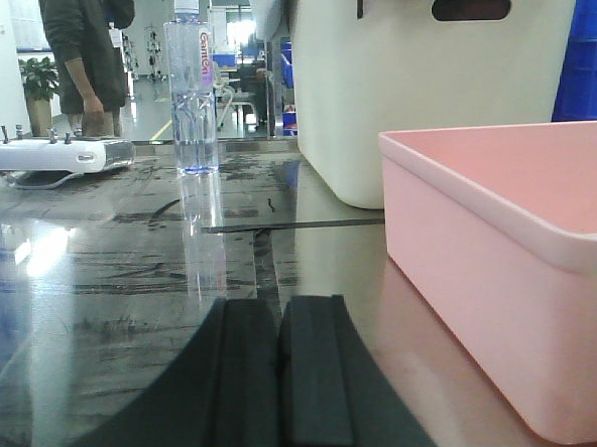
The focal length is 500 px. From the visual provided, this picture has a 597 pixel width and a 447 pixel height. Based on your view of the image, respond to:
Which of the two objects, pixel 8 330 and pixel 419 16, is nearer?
pixel 8 330

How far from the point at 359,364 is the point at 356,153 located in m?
0.42

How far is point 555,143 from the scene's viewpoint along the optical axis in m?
0.41

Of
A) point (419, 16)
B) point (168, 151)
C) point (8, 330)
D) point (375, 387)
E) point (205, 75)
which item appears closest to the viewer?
point (375, 387)

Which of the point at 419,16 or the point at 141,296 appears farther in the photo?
the point at 419,16

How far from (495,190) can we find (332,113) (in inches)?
6.96

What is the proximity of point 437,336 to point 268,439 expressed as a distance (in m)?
0.25

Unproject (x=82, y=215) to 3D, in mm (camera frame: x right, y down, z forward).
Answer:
(-222, -8, 506)

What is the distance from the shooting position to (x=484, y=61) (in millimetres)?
467

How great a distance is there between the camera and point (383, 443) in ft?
0.22

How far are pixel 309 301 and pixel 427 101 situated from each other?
40.8cm

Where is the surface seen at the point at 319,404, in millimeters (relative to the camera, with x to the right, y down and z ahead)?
(3, 27, 75)

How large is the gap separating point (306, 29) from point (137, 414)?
1.891 feet

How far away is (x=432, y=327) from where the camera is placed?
308 millimetres

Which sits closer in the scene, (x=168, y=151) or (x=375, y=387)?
(x=375, y=387)

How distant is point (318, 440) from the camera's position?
0.226 ft

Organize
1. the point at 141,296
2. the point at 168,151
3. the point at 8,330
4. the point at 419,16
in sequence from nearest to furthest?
the point at 8,330 → the point at 141,296 → the point at 419,16 → the point at 168,151

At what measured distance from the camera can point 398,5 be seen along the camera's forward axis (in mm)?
437

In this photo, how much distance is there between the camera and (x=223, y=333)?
9.3cm

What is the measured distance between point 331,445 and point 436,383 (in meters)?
0.21

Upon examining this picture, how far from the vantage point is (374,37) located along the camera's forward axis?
44.7cm

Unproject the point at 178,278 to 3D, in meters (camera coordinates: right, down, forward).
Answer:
(-0.090, 0.041, 0.373)

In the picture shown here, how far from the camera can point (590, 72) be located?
510 millimetres
